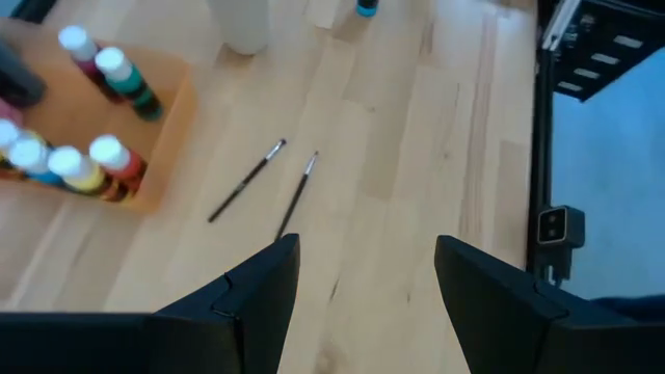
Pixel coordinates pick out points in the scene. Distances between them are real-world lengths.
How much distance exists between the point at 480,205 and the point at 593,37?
17.67 inches

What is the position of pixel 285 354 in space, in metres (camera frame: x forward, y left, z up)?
(0.365, 0.055, -0.179)

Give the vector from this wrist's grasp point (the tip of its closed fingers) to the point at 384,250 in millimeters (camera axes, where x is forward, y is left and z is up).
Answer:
(303, -50, -55)

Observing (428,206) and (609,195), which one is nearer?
(428,206)

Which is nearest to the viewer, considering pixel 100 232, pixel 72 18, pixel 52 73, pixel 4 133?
pixel 4 133

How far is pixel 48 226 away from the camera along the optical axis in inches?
14.90

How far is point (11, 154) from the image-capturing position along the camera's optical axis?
0.984 ft

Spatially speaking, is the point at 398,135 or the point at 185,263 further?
the point at 398,135

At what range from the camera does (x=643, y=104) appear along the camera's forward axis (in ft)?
5.437

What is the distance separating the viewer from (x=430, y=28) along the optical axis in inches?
21.07

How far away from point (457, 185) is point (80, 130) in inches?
19.34

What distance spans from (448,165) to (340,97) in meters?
0.178

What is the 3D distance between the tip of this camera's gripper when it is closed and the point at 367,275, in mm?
305

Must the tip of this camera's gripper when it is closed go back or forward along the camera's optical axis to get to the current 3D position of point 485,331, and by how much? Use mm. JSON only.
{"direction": "back", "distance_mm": 33}

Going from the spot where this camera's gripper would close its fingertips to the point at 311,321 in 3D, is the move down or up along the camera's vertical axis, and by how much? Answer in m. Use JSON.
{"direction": "down", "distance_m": 0.129}

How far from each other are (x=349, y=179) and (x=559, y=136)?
149.9cm

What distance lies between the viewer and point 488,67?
524 mm

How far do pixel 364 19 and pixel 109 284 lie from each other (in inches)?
19.70

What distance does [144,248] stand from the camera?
383 mm

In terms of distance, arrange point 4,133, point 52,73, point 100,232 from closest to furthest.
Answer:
point 4,133 < point 100,232 < point 52,73

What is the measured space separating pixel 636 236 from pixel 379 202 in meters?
1.578

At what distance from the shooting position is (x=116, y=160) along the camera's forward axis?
1.038 feet

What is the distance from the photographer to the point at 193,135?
0.433 metres

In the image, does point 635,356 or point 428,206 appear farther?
point 428,206

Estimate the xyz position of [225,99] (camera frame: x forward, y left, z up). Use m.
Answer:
(0.454, 0.149, 0.123)

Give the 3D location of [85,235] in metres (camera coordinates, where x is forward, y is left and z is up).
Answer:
(0.380, 0.286, -0.051)

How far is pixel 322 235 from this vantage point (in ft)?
1.347
